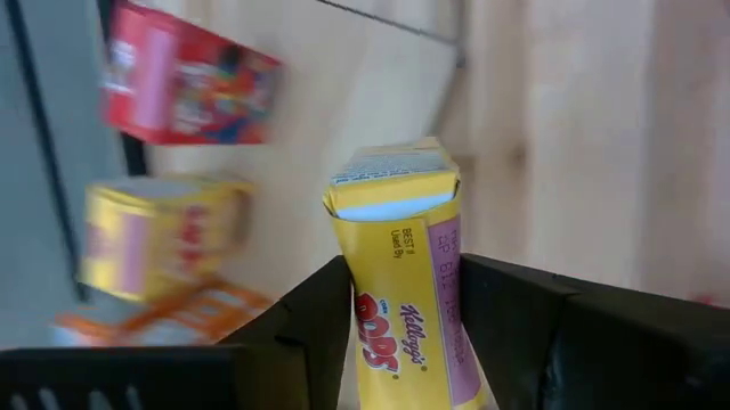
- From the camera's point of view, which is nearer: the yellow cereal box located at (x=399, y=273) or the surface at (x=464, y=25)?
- The yellow cereal box located at (x=399, y=273)
